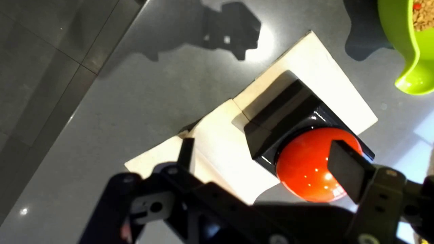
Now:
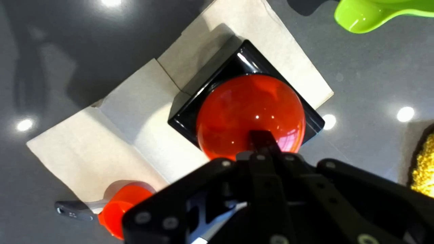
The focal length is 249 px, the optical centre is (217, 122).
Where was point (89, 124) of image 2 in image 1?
[176, 150]
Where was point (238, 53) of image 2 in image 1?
[314, 111]
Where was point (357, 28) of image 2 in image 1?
[412, 90]
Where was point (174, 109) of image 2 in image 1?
[254, 143]
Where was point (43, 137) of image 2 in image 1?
[138, 159]
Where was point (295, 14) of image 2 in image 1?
[351, 59]
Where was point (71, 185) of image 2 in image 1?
hidden
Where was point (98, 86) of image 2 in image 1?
[184, 120]
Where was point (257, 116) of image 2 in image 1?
hidden
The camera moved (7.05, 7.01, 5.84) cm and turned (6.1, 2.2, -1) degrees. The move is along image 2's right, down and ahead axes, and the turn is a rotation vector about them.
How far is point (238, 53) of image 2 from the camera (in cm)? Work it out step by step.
In image 1: (314, 111)
Lens distortion: small
Corrected for the turn = (314, 111) rotated by (-6.1, -2.2, 1) degrees = (303, 139)
Shift in y = 139 - 53 = 86 px
Pixels from centre = 139 - 122 = 17 px
Depth = (focal length · move down - pixels from centre · move ahead) / shift = (249 · 7.01 - 17 · 5.84) / 86 = (1745.49 - 99.28) / 86 = 1646.21 / 86 = 19.1 cm
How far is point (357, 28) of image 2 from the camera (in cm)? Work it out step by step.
In image 1: (412, 90)
Lens distortion: small
Corrected for the turn = (412, 90) rotated by (-6.1, -2.2, 1) degrees = (396, 120)
Shift in y = 120 - 28 = 92 px
Pixels from centre = 120 - 122 = -2 px
Depth = (focal length · move down - pixels from centre · move ahead) / shift = (249 · 7.01 - (-2) · 5.84) / 92 = (1745.49 - (-11.68)) / 92 = 1757.17 / 92 = 19.1 cm
